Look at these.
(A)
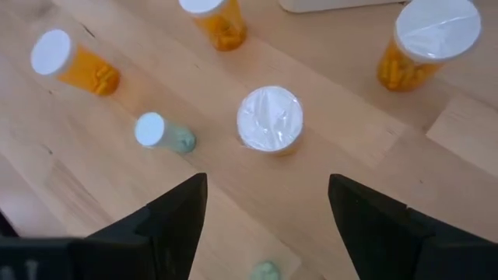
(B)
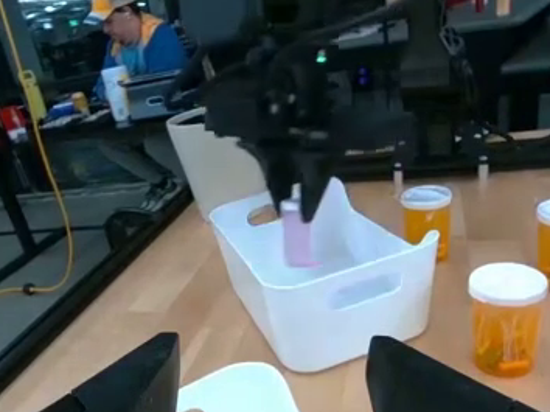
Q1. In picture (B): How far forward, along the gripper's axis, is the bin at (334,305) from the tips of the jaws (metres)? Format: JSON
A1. {"answer_m": 0.226}

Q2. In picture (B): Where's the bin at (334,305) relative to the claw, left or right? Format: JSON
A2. {"answer": "right"}

